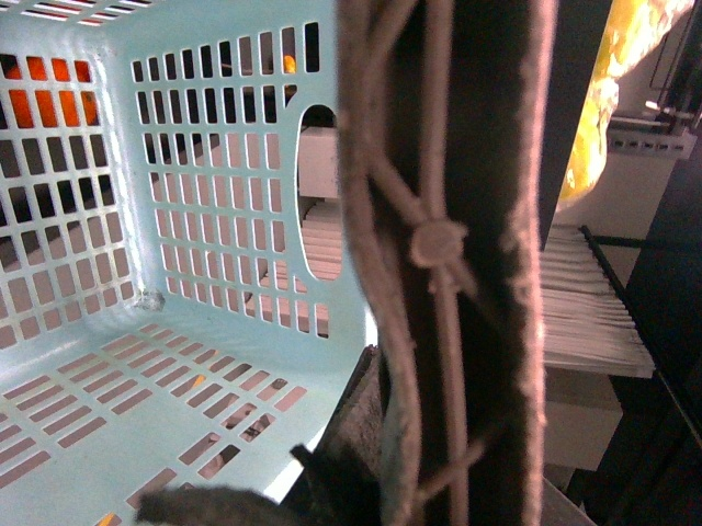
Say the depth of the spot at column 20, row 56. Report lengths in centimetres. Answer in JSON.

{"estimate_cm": 26.8}

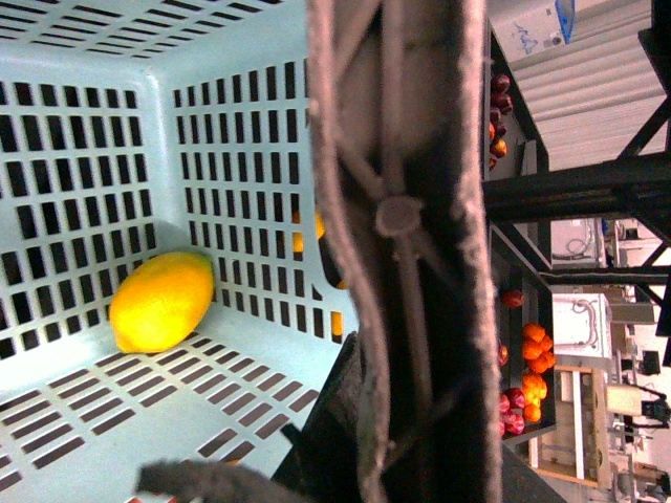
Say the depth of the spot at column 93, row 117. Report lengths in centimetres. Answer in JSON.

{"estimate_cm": 28.1}

